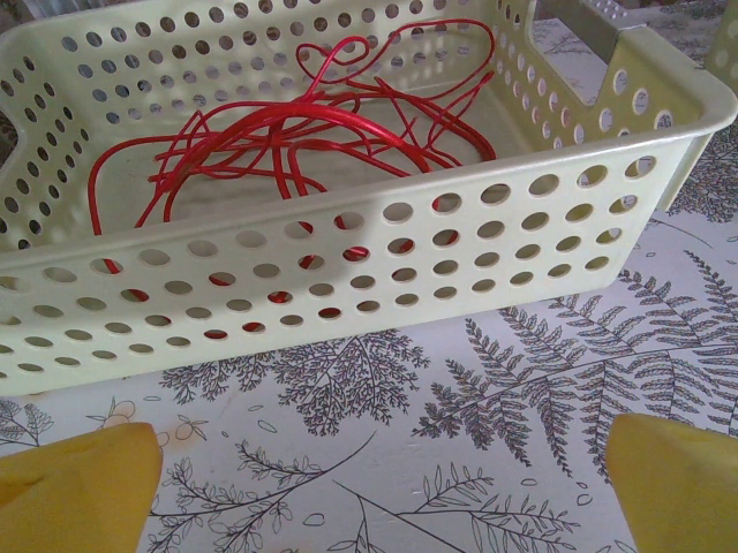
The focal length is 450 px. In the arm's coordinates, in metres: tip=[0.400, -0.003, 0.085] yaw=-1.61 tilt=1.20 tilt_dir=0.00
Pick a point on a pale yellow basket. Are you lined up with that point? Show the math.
Pale yellow basket: at (461, 175)
Spot straight below the gripper: (405, 526)
Gap right in the image ≈ 0.025 m
Gap up in the image ≈ 0.066 m
Image right, in the arm's axes = (cos(yaw), sin(yaw)) = (cos(-1.61), sin(-1.61)) = (-0.039, -0.999)
Image up, in the arm's axes = (-sin(yaw), cos(yaw)) = (0.999, -0.039)
Move = gap right · image right + gap up · image up = 0.025 · (-0.039, -0.999) + 0.066 · (0.999, -0.039) = (0.065, -0.028) m
Goal = tip + move = (0.400, -0.003) + (0.065, -0.028) = (0.465, -0.031) m
Distance to move = √(0.065² + (-0.028)²) = 0.071 m
Lined up (within 0.02 m)? 0.071 ≥ 0.02, so no
